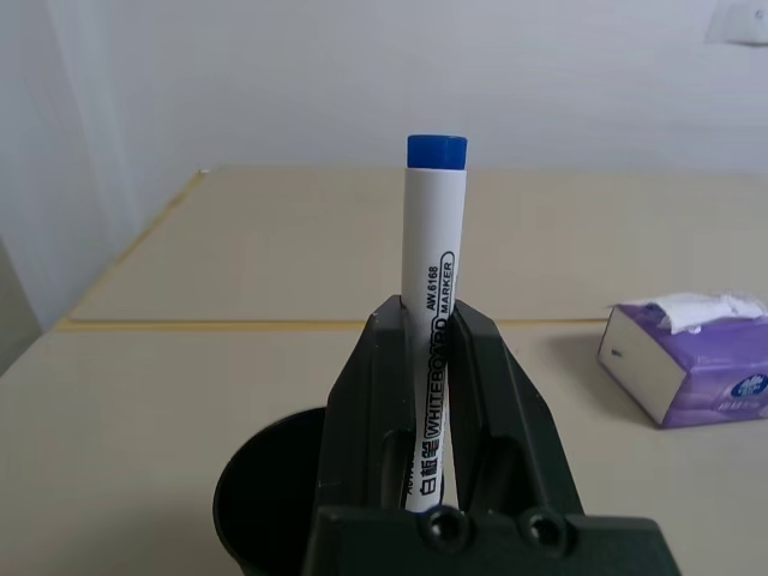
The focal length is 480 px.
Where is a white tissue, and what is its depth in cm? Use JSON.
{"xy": [689, 311], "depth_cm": 36.3}
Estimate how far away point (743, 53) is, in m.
0.987
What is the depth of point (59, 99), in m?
0.933
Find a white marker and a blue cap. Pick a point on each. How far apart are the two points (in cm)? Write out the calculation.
White marker: at (436, 177), depth ≈ 10.6 cm
Blue cap: at (430, 150), depth ≈ 10.5 cm
Difference across the image ≈ 0.6 cm
Depth difference = 10.6 − 10.5 = 0.1 cm
Straight-line distance = √(difference across the image² + depth difference²) = √(0.6² + 0.1²) = 0.6 cm
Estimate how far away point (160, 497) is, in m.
0.292
